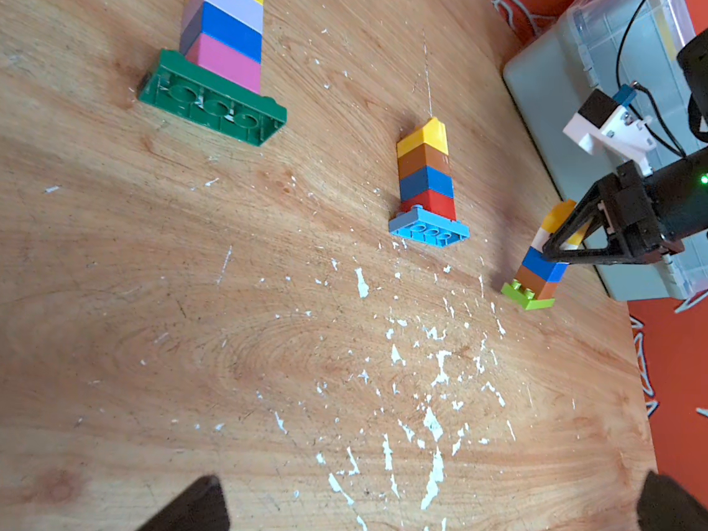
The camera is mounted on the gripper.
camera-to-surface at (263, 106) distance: 9.3 inches
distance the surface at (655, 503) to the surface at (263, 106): 9.1 inches
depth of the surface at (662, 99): 16.9 inches
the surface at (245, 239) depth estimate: 9.7 inches
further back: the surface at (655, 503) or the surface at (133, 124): The surface at (133, 124)
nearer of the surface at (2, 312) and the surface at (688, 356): The surface at (2, 312)
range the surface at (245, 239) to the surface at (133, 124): 2.8 inches
